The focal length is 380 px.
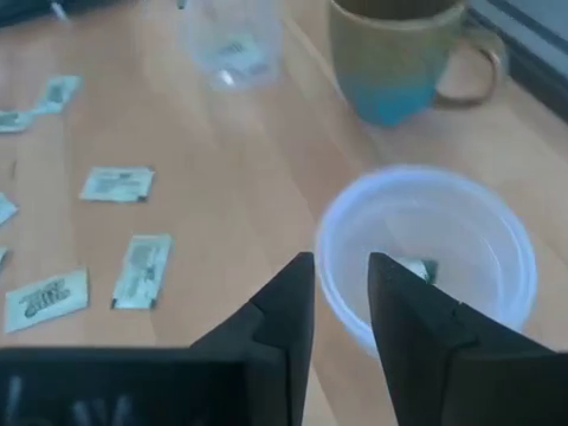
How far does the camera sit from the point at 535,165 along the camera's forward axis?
0.309 meters

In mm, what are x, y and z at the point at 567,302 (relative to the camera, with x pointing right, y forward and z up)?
(190, 248, -60)

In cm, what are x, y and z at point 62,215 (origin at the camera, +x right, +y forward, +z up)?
(-19.3, 34.2, -0.3)

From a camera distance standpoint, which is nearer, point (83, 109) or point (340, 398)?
point (340, 398)

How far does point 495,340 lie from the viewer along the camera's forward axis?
0.060 metres

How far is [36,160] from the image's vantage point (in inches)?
15.11

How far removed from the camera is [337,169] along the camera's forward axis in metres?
0.332

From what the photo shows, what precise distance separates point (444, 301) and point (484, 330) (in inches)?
0.48

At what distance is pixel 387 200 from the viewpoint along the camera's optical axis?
0.230 m

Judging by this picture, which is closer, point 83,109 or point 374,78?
point 374,78

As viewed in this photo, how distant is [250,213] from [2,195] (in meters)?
0.236

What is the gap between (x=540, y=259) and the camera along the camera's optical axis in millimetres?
266

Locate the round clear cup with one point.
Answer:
[427,255]

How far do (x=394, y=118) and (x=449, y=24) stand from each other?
0.094 meters

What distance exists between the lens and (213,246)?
12.06 inches

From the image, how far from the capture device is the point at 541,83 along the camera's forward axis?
0.340m

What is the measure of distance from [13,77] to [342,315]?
1.634 ft

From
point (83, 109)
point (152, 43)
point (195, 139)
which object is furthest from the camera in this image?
point (152, 43)
